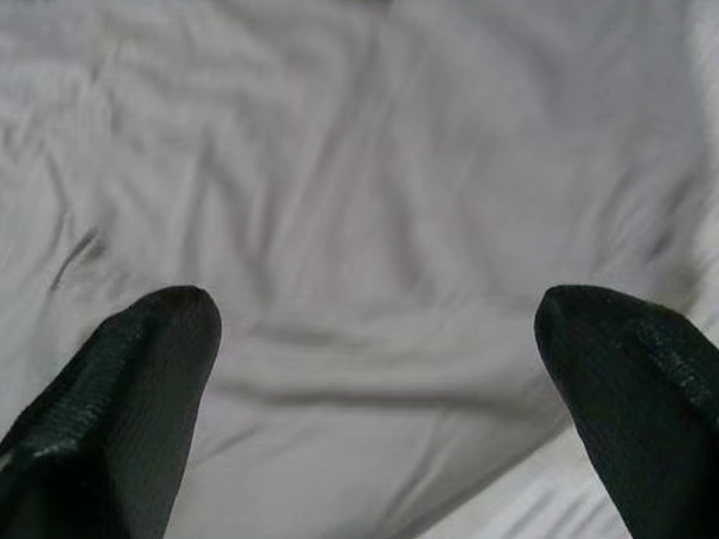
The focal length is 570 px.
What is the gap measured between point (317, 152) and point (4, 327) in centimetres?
33.4

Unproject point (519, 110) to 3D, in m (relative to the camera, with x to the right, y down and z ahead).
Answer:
(0.167, -0.166, 0.596)

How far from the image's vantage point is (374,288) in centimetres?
43.2

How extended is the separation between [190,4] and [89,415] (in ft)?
3.274

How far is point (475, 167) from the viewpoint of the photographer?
54.0 cm

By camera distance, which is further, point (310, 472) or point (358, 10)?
point (358, 10)

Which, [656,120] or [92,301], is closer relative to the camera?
[92,301]

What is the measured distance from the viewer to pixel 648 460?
0.073 meters

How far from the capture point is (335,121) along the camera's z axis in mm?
639

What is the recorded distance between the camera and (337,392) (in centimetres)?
33.0

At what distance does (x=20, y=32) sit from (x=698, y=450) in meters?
1.173

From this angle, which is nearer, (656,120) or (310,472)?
(310,472)

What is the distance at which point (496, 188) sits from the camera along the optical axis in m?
0.512

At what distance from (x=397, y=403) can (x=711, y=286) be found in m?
0.265

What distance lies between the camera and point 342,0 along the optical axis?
2.873ft

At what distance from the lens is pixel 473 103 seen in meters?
0.626

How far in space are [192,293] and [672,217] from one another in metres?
0.439

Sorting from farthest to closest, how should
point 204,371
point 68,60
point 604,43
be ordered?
point 68,60 → point 604,43 → point 204,371

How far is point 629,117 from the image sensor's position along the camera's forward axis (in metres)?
0.540

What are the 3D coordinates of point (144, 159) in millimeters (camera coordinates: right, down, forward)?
(-245, -125, 636)

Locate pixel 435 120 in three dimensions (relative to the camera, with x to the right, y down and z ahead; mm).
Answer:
(82, -161, 613)

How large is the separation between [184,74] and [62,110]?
0.554 feet

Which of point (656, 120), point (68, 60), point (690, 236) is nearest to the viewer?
point (690, 236)
